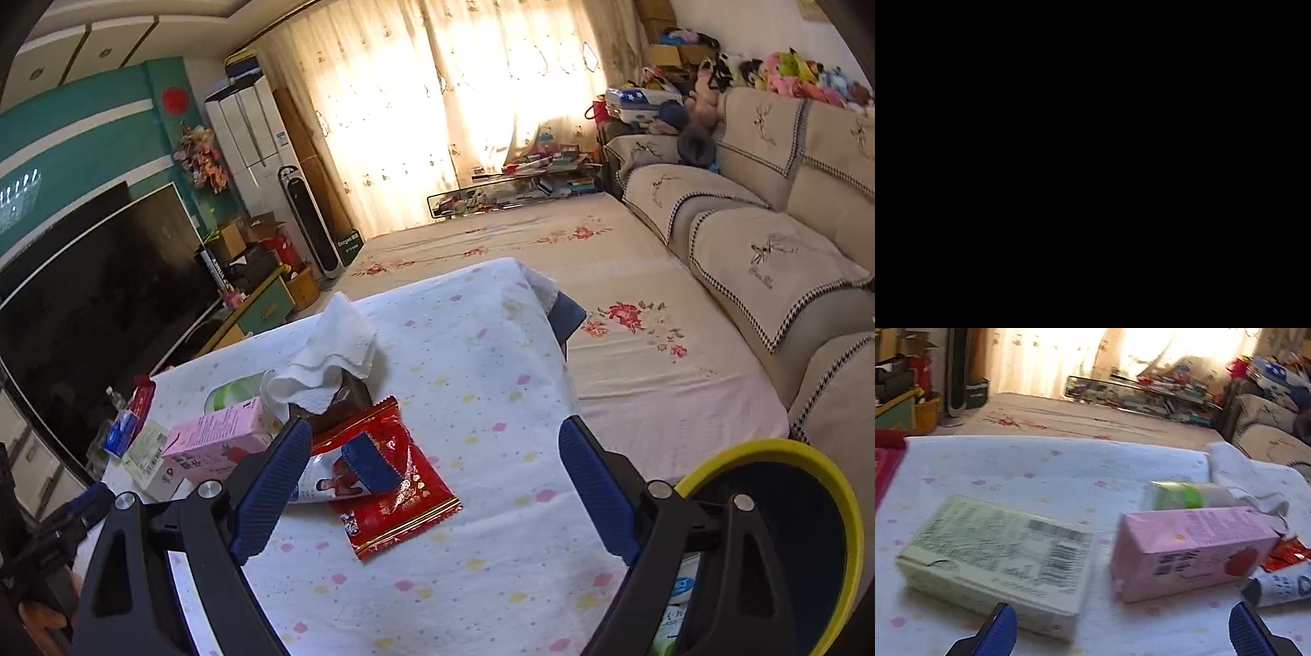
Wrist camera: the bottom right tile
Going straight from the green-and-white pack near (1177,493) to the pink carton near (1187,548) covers 6.8 centimetres.
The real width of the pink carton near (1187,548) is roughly 5.9 centimetres.
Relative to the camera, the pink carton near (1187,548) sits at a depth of 18.6 centimetres.
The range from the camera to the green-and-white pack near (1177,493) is 24.0 centimetres.
